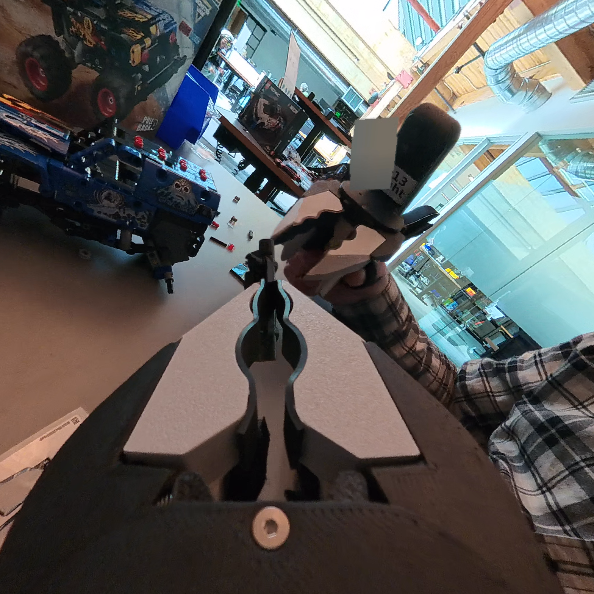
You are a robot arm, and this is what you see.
**Checking: how far is the counter @ (7, 346) from my camera right now? I need it in m.**
0.139 meters

**How far apart, point to point, are the counter @ (7, 346) and the spot at (261, 26)? I need it in m.**
6.660 meters

**Is the spot at (370, 301) further away from the camera than the spot at (452, 140)?**
yes

**I want to know how far the spot at (168, 471) is from the camera. I need it in m.**
0.057 meters

**How far is the spot at (575, 534) from where the picture was taken? I need it in m.**
0.224 meters

**How far away does the spot at (467, 474) sit from the point where this was shot? I need it in m.**
0.061 meters

**The spot at (536, 344) or the spot at (261, 26): which one is farther away from the camera?**
the spot at (261, 26)

